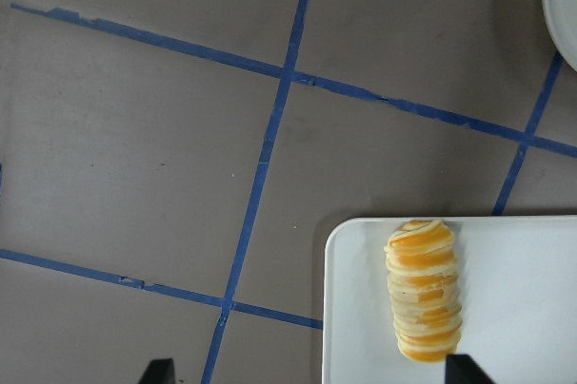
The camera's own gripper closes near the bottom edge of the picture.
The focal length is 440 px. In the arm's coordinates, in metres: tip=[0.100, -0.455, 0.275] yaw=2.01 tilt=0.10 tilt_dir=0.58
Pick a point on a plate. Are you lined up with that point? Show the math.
Plate: pixel (516, 260)
Spot straight below the gripper: (283, 206)
Gap right in the picture ≈ 0.235 m
Gap up in the picture ≈ -0.062 m
Picture right, in the arm's axes = (cos(yaw), sin(yaw)) = (cos(2.01), sin(2.01)) = (-0.425, 0.905)
Picture up, in the arm's axes = (-sin(yaw), cos(yaw)) = (-0.905, -0.425)
Move = gap right × picture right + gap up × picture up = 0.235 × (-0.425, 0.905) + (-0.062) × (-0.905, -0.425) = (-0.044, 0.239) m
New position = tip + move = (0.100, -0.455) + (-0.044, 0.239) = (0.056, -0.216) m
Length of the move = √((-0.044)² + 0.239²) = 0.243 m
Lined up (within 0.02 m)? 0.243 ≥ 0.02, so no
